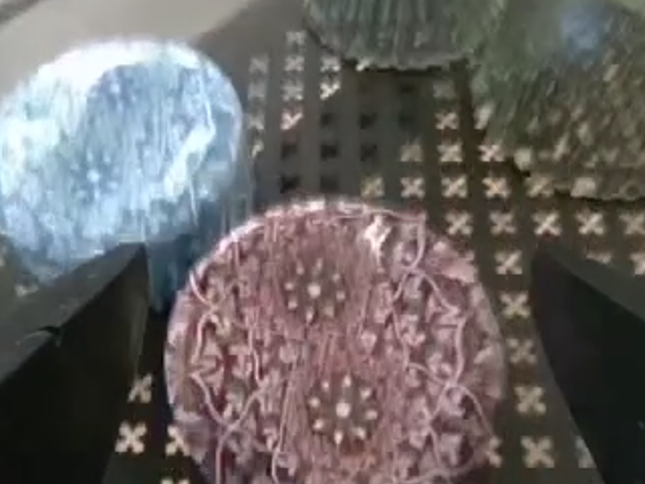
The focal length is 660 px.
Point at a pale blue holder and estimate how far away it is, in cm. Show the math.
Position in the image: (113, 164)
Endpoints: (26, 270), (208, 58)
Size in pixels = sqrt((208 - 26)^2 + (270 - 58)^2) = 279 px
Actual size ≈ 6.1 cm
Distance = focal length * actual size / size in pixels = 660 * 6.1 / 279 = 14.4 cm
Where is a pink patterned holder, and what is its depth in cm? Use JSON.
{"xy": [337, 366], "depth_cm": 10.9}
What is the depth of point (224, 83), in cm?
14.5
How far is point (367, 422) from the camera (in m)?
0.10
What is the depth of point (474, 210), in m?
0.16
